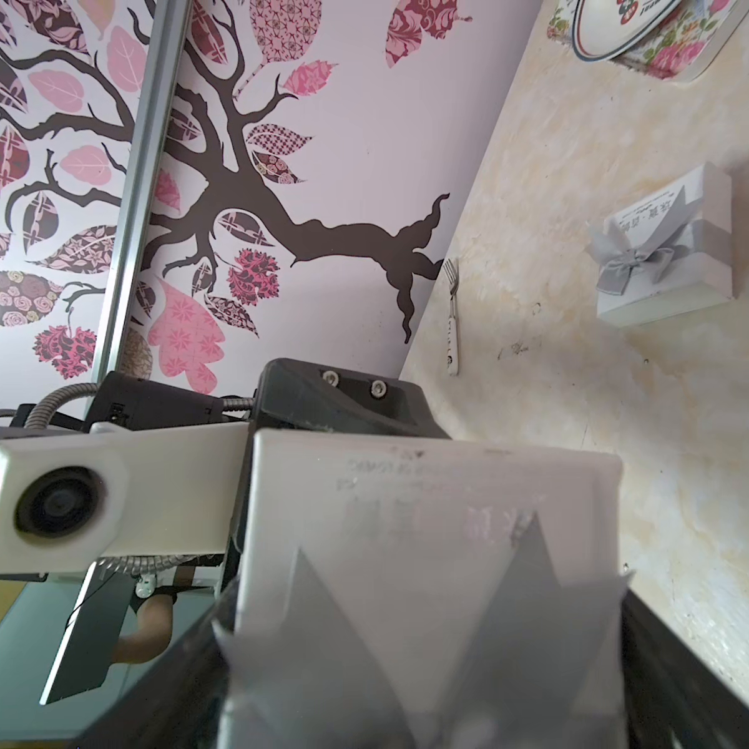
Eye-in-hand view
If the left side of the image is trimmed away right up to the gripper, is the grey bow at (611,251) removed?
no

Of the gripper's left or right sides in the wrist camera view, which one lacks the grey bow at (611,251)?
left

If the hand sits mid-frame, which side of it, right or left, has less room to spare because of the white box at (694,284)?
right

